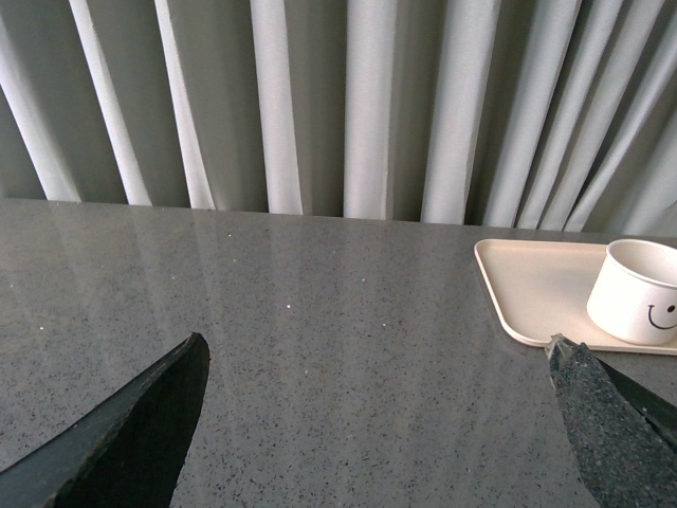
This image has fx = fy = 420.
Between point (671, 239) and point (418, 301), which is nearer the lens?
point (418, 301)
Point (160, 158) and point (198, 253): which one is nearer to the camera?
point (198, 253)
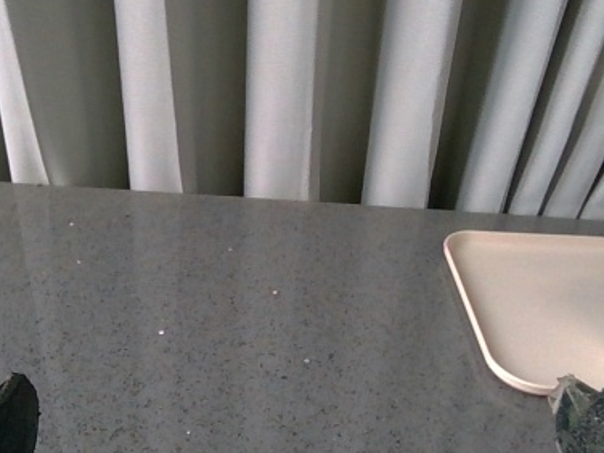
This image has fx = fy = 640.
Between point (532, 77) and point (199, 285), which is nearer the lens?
point (199, 285)
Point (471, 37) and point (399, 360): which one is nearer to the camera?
point (399, 360)
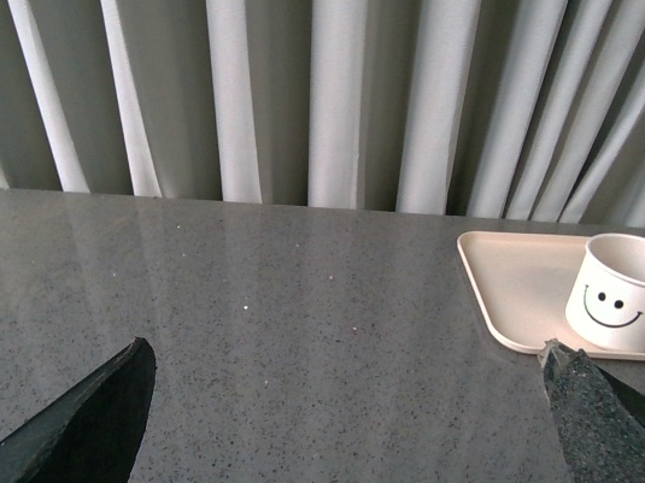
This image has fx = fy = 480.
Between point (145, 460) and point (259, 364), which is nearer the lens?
point (145, 460)
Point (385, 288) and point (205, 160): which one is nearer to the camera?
point (385, 288)
